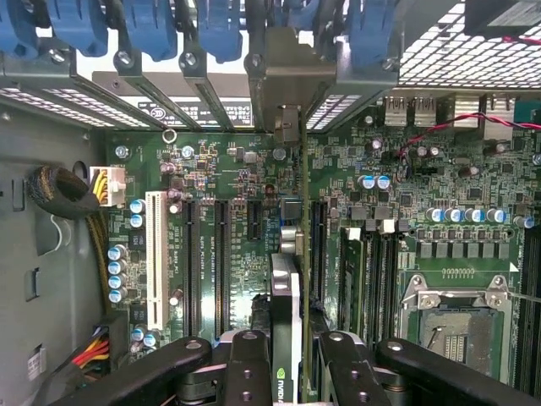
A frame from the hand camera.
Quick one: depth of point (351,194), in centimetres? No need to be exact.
21
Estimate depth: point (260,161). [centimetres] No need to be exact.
21
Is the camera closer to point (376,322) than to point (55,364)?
no
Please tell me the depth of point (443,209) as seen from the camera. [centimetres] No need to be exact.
22
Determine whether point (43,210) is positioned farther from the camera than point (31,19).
yes
